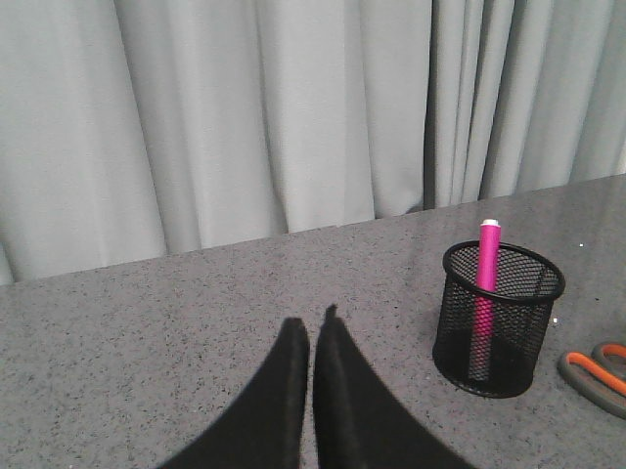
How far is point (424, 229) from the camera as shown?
65.2 cm

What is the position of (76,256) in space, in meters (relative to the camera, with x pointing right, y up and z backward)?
(-0.269, -0.047, -0.551)

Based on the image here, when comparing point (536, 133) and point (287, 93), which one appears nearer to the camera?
point (287, 93)

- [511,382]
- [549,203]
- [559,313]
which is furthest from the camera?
[549,203]

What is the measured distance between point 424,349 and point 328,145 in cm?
27.4

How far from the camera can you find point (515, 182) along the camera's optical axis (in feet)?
2.57

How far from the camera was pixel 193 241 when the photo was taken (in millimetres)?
602

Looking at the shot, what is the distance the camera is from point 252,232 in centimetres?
61.7

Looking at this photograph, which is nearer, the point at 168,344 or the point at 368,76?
the point at 168,344

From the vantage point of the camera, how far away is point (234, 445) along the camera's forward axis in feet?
0.21

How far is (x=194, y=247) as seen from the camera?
0.60 meters

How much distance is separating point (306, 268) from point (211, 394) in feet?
0.67

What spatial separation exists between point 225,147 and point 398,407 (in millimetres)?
495

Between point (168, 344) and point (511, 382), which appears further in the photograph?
point (168, 344)

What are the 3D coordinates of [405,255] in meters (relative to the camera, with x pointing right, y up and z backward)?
(0.112, -0.049, -0.587)

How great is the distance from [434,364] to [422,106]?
37.4 centimetres

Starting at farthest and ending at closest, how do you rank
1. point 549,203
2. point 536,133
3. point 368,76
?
point 536,133 → point 549,203 → point 368,76

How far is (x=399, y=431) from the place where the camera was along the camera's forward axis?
69mm

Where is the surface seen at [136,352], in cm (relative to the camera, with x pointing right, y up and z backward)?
(-15.5, -12.0, -42.4)

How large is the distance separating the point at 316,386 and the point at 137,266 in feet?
1.62

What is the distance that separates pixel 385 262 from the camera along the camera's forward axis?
1.878ft

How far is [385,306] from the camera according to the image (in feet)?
1.61

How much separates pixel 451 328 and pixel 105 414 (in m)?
0.27
